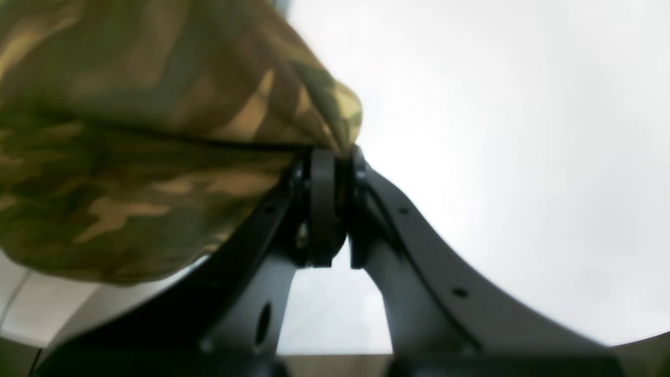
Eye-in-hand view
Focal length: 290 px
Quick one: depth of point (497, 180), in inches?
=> Around 7.6 inches.
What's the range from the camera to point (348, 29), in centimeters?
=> Roughly 16.2 centimeters.
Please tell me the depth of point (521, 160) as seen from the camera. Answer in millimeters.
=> I'd say 191 millimeters.
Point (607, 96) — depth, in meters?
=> Roughly 0.183 meters.
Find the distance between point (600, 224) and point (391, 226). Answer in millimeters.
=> Close to 225 millimeters.
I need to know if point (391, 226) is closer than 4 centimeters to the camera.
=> no
